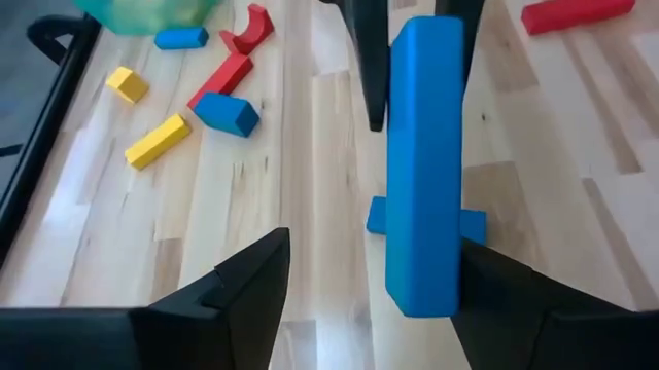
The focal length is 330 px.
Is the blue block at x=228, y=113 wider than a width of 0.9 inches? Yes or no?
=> Yes
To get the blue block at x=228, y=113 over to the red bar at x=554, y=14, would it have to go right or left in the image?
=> Right
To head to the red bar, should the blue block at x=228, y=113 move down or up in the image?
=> Up
